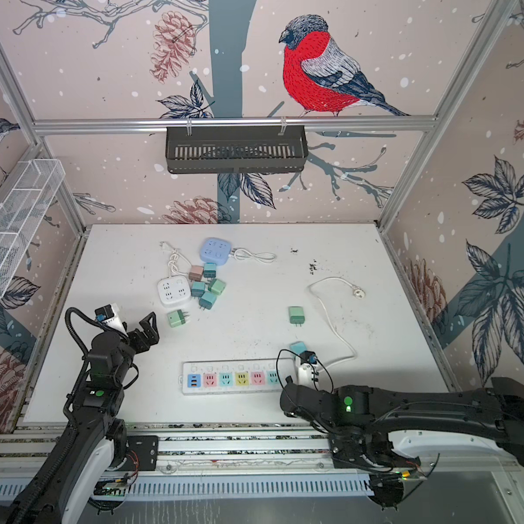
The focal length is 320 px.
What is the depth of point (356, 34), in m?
0.800
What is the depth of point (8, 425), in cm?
84.2
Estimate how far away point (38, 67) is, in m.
0.837
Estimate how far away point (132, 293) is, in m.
1.054
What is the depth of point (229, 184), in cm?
114.5
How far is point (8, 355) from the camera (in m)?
0.864
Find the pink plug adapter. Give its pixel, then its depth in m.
(196, 270), 1.079 m
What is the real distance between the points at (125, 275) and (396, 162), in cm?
99.5
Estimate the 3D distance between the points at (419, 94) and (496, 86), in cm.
17.7
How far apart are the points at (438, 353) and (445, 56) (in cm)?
82.9
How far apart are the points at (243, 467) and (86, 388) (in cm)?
40.8
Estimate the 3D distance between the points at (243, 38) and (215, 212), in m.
0.591
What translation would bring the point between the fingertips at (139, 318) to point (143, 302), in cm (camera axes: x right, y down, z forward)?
-2.8, -1.7, 16.8
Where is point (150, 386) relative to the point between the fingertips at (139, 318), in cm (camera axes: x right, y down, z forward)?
3.0, 18.1, -0.3
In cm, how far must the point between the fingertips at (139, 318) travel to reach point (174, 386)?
20.2
